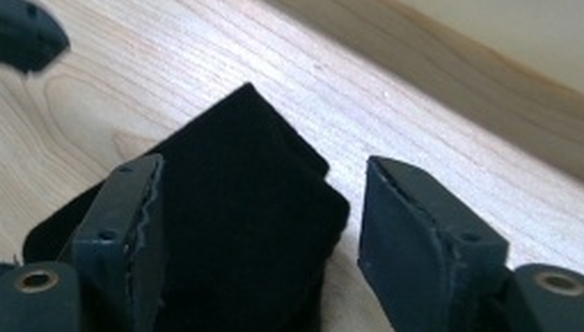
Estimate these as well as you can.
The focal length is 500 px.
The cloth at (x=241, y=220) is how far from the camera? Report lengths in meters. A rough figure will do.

The cloth at (x=241, y=220) appears at a camera distance of 0.15 meters.

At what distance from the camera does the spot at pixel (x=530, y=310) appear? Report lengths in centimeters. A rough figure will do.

The spot at pixel (x=530, y=310) appears at a camera distance of 7 centimeters.

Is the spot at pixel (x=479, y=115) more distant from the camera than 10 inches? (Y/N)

N

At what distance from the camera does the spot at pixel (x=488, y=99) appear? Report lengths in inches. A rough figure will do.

Measured from the camera, the spot at pixel (x=488, y=99) is 6 inches away.

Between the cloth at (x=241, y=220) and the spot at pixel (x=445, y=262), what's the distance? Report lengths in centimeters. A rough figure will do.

The 3D distance between the cloth at (x=241, y=220) and the spot at pixel (x=445, y=262) comes to 8 centimeters.

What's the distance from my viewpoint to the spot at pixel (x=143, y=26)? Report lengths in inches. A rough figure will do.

The range from the camera to the spot at pixel (x=143, y=26) is 7 inches.

